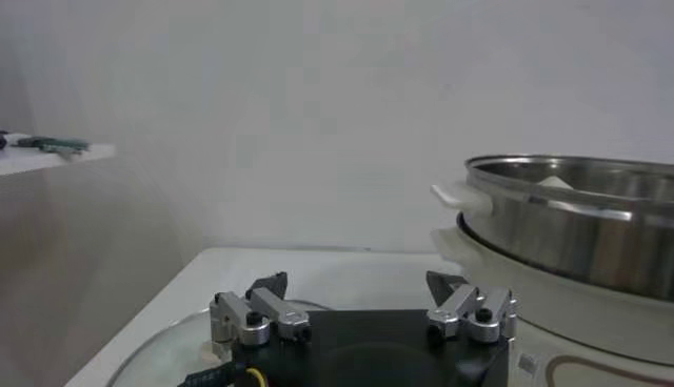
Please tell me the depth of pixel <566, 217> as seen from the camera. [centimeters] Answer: 27.2 cm
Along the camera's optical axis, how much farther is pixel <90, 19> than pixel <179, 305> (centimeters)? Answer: 11.0 cm
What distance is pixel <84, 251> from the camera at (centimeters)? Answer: 71.7 cm
